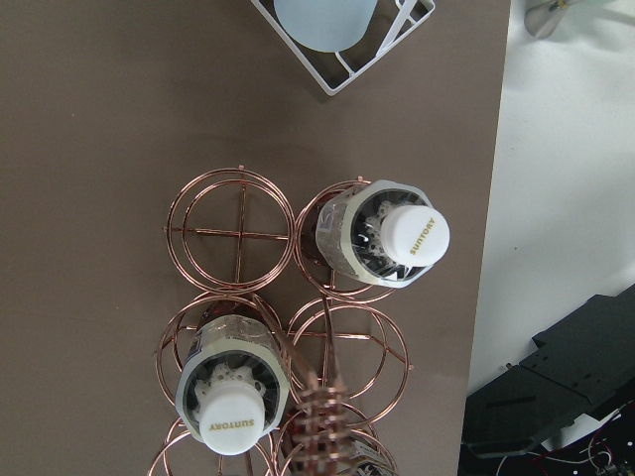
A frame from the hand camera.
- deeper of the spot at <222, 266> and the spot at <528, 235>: spot at <528, 235>
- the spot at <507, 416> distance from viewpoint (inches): 18
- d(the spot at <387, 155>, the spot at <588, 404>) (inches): 11
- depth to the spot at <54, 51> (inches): 16
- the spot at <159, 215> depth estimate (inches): 17
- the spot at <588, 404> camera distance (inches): 16
